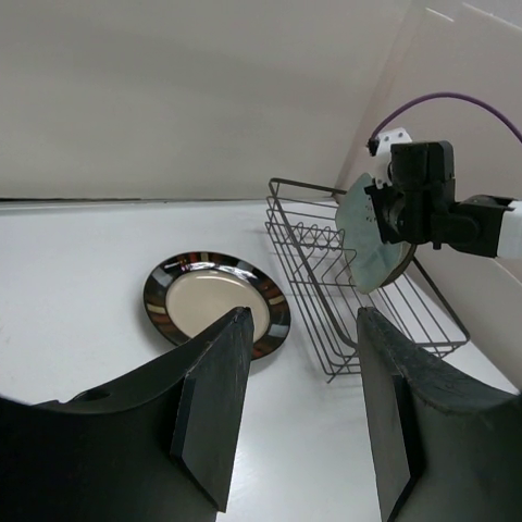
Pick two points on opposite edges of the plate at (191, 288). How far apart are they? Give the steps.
True size ~ 21.8 cm
Edge pixels: (143, 289), (289, 316)
Apparent size = sqrt((289 - 143)**2 + (316 - 289)**2) = 148 px
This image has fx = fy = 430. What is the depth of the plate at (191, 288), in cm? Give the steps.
Distance from the camera = focal length * true size / apparent size = 430 * 21.8 / 148 = 63.3 cm
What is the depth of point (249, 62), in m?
0.744
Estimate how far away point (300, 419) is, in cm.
56.4
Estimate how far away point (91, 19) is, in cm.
56.0
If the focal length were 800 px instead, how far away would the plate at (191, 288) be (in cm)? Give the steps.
Distance from the camera = focal length * true size / apparent size = 800 * 21.8 / 148 = 117.8 cm
